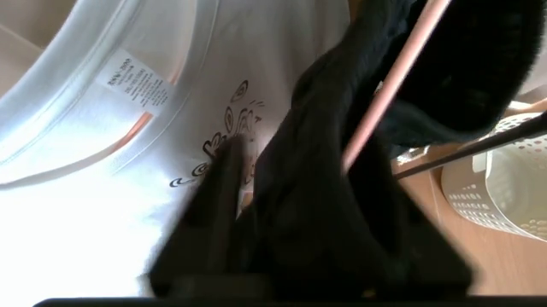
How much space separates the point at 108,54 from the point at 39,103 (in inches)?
1.68

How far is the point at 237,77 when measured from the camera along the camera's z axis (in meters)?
0.299

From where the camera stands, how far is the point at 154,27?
16.5 cm

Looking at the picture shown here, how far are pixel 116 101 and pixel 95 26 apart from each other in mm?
46

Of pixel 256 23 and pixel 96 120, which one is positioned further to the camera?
pixel 256 23

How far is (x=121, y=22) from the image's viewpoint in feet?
0.489

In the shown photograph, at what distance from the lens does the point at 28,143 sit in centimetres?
14.8

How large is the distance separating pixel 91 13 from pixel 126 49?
26mm

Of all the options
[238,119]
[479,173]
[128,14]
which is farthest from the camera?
[479,173]

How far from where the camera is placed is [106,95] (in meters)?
0.165

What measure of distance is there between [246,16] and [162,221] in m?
0.283

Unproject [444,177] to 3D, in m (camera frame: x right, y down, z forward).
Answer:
(0.702, 0.096, 1.103)

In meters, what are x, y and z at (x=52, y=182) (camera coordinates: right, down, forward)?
(-0.135, 0.018, 0.171)

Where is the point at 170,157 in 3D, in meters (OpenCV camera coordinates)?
(-0.098, 0.003, 0.272)

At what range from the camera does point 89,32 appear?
0.140m

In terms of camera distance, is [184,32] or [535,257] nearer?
[184,32]

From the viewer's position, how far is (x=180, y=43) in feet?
0.611

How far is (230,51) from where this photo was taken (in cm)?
25.1

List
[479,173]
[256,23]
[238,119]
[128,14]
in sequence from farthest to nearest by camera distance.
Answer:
[479,173], [238,119], [256,23], [128,14]

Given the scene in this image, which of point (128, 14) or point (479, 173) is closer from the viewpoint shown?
point (128, 14)

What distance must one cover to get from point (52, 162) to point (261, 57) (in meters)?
0.223

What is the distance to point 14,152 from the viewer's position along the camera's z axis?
144 millimetres

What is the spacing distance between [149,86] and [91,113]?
3.8 centimetres
